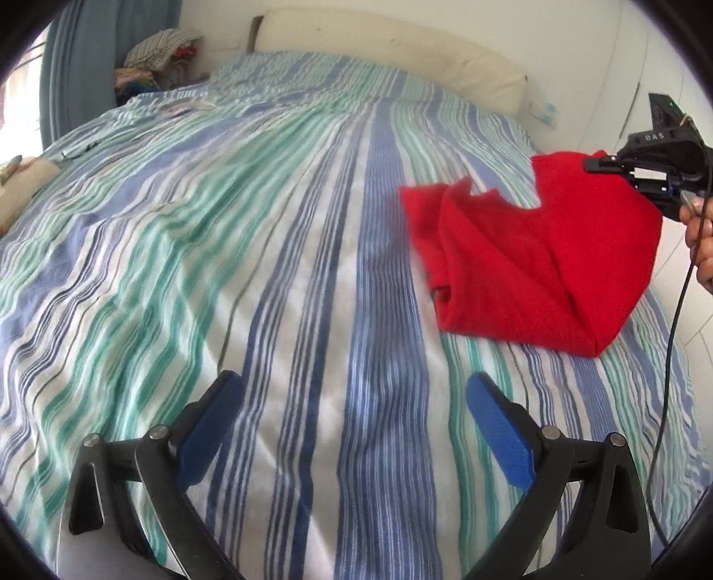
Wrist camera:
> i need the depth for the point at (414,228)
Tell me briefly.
Around 10.0 inches.
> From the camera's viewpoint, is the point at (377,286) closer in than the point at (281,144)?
Yep
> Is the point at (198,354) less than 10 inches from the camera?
Yep
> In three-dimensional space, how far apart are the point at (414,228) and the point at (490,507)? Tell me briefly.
Roughly 9.3 inches.
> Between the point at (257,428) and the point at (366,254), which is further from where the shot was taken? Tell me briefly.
The point at (366,254) is farther.
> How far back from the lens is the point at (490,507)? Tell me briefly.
Roughly 4.2 inches.
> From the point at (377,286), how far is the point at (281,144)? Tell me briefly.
Best guess: 12.0 inches.
